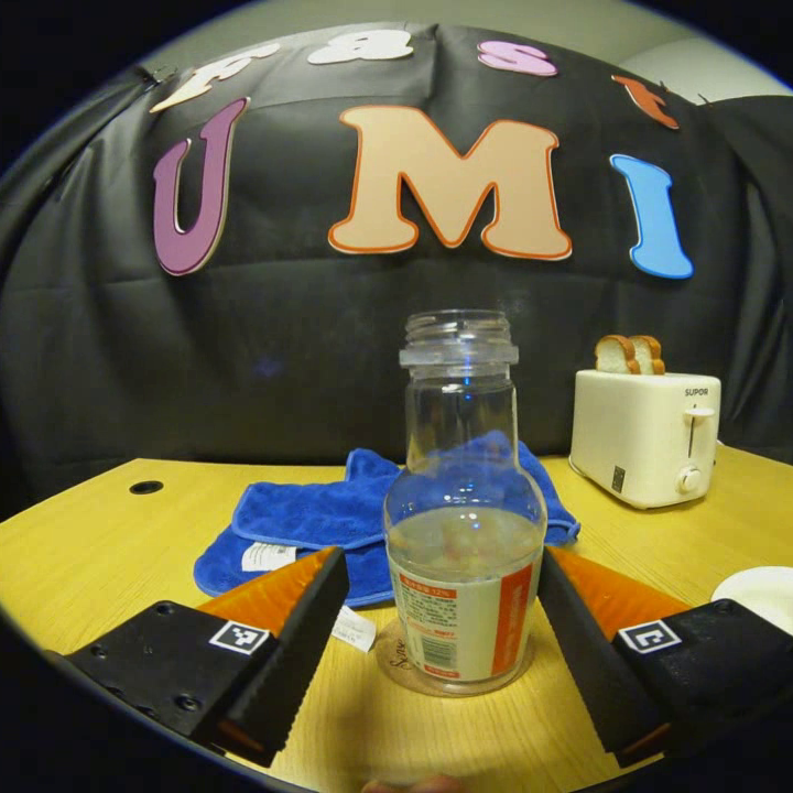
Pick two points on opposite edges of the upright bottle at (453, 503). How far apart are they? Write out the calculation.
Actual span ≈ 5.4 cm
Edges: (384, 503), (545, 503)
Span in the image = 545 - 384 = 161 px
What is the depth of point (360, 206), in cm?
40.3
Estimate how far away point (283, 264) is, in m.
0.412
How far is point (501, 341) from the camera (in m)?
0.108
